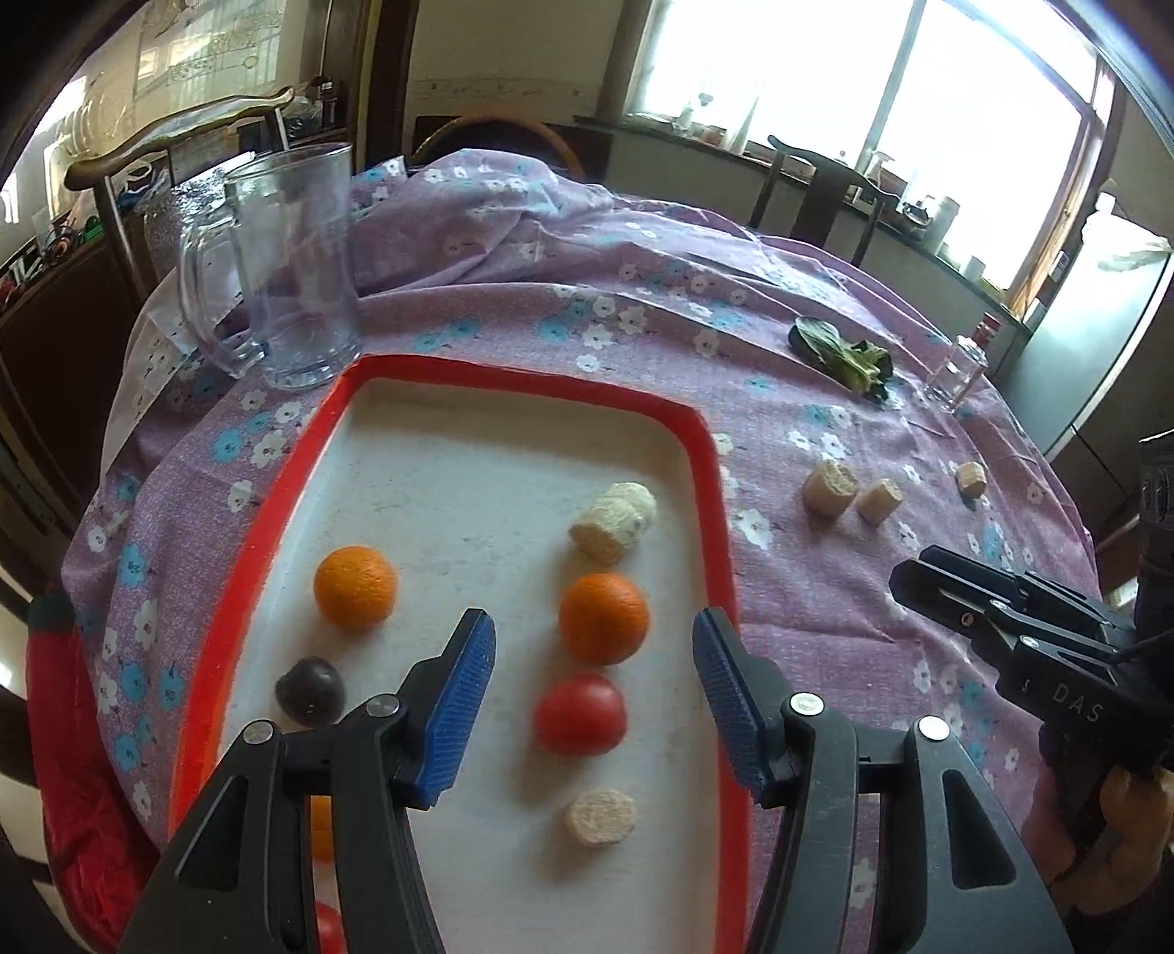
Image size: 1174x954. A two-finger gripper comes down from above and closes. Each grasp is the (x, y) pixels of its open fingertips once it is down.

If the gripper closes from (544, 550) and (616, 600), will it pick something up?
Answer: No

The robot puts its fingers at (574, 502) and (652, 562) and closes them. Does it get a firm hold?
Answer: Yes

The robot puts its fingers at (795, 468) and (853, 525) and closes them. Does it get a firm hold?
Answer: Yes

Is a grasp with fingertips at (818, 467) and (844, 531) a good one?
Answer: Yes

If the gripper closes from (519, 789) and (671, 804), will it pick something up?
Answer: Yes

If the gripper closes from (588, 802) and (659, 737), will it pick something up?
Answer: No

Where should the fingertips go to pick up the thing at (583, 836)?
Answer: [[531, 839], [659, 795]]

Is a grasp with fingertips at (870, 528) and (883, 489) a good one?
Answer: Yes

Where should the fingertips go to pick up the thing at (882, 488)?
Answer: [[854, 484], [895, 531]]

